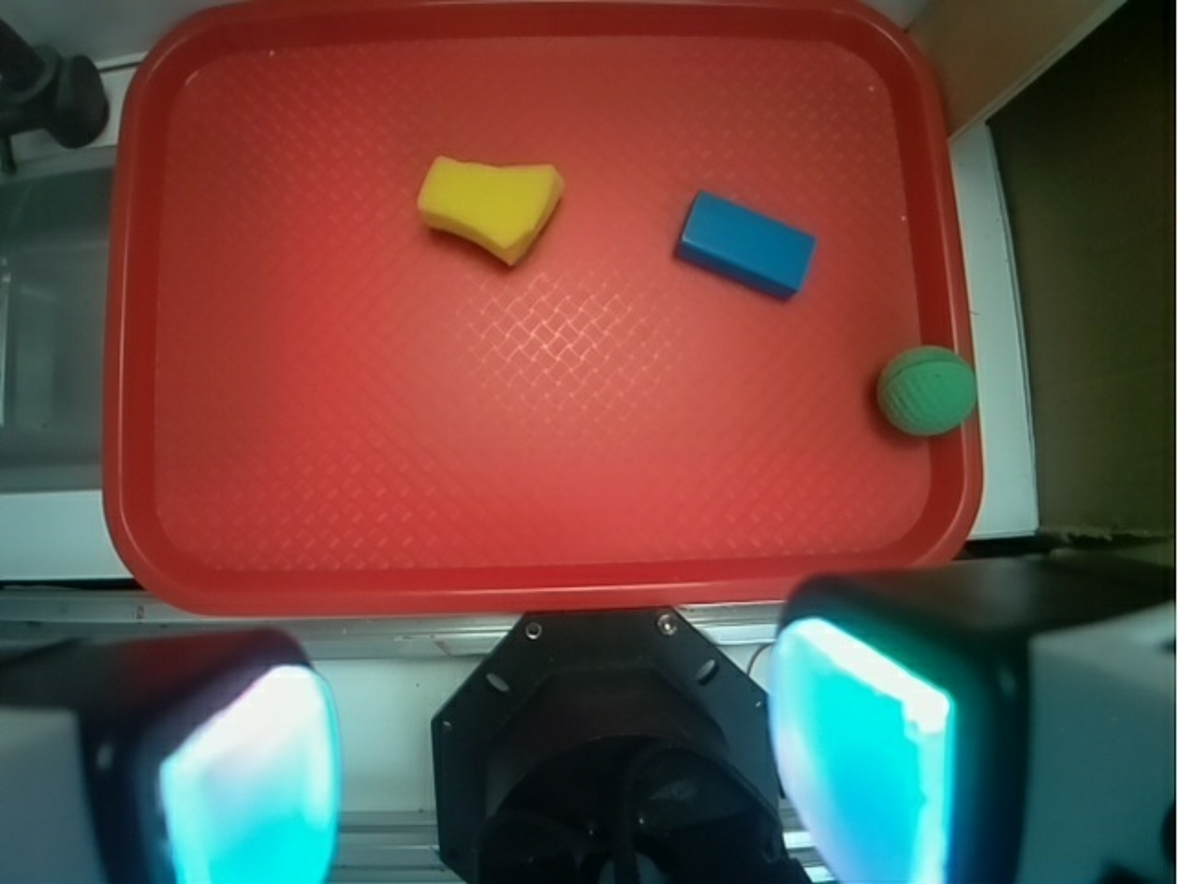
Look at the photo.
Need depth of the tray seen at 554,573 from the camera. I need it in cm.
28.1
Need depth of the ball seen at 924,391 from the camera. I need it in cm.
26.1
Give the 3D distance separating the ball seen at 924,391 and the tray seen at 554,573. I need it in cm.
18.4
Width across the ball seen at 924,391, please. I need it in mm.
41
